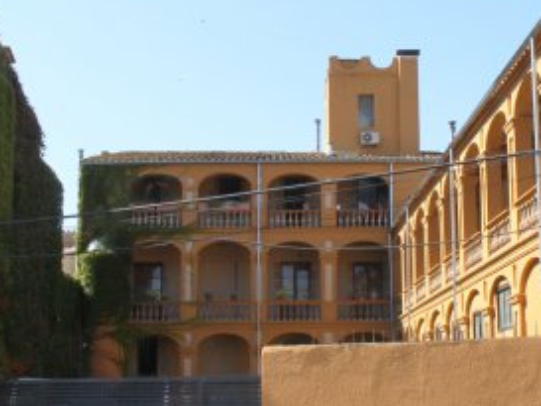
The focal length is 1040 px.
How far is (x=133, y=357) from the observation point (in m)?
40.8

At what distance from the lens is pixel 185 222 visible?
41.4 metres

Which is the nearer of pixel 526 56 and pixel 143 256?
pixel 526 56

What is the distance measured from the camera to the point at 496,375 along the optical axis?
1091 centimetres

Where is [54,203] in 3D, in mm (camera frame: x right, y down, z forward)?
(-6953, 15, 34295)

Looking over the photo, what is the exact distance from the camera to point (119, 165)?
41.3 meters

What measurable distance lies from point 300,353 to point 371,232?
3051 centimetres

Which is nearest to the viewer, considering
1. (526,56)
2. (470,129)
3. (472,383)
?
(472,383)

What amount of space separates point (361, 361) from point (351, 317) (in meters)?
30.4

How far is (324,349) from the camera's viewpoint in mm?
11629

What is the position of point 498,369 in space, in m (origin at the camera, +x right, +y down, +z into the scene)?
(2.43, 1.77, 10.91)

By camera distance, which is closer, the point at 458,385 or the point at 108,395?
the point at 458,385

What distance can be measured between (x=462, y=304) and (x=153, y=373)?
17907 mm

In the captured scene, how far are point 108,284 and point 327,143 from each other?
13.1 meters

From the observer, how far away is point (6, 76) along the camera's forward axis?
29.1 metres

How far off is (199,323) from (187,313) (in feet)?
2.07

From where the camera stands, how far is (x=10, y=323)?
95.8 feet

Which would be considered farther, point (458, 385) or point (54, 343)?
point (54, 343)

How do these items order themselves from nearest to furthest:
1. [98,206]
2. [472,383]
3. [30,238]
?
[472,383]
[30,238]
[98,206]

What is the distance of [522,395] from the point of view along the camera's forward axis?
10.8 meters

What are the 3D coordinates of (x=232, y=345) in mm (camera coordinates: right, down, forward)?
(-1541, 5884, 42968)

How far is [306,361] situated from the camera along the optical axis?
11669mm

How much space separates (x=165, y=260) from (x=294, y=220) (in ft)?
18.4
